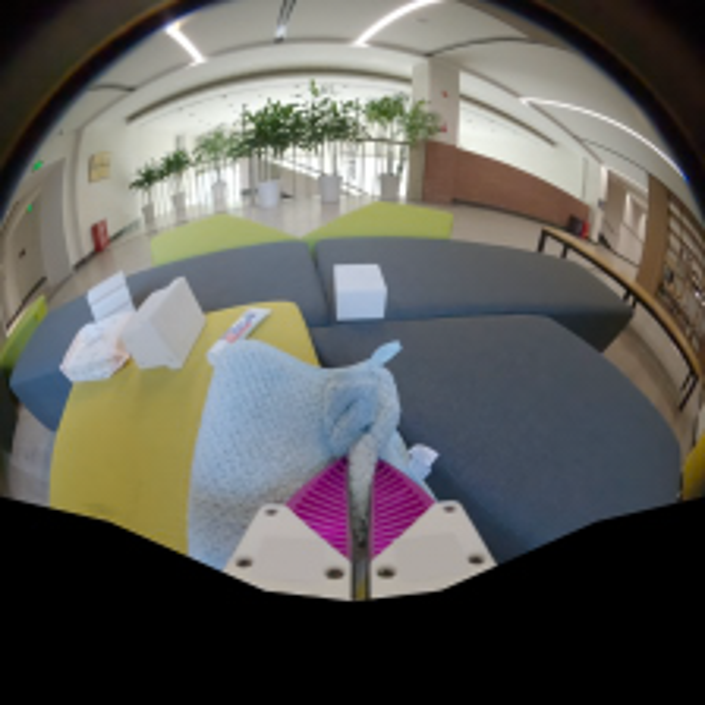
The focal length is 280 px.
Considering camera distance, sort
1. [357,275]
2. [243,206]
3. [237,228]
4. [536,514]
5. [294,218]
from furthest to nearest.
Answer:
[243,206] → [294,218] → [237,228] → [357,275] → [536,514]

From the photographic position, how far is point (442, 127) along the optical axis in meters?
3.13

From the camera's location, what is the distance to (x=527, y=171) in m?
3.91

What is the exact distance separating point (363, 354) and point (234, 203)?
16.823ft

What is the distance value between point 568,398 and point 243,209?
4364 mm

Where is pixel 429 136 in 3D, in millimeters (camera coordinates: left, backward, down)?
(-1204, -3188, -3375)

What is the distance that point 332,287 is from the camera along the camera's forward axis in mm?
555

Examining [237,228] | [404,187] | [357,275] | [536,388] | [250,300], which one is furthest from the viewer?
[404,187]

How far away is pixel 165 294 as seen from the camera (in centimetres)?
28.9

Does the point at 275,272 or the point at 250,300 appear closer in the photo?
the point at 250,300

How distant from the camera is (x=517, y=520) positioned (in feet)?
0.68

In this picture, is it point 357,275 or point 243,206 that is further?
point 243,206

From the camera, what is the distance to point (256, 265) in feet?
2.13

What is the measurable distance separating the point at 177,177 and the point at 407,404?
648.9cm

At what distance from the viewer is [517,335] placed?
450 millimetres

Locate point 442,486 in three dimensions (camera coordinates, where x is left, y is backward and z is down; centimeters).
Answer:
(-9.6, -26.1, 14.5)

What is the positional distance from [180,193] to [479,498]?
645.5 centimetres

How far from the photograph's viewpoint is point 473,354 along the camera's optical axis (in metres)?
0.40

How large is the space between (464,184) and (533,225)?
5.145 feet

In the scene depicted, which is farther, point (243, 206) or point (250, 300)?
point (243, 206)

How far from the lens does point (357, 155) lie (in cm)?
380.8

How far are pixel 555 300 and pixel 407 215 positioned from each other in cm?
82.4

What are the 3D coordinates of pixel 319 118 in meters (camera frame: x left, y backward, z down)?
(0.459, -2.700, -3.206)
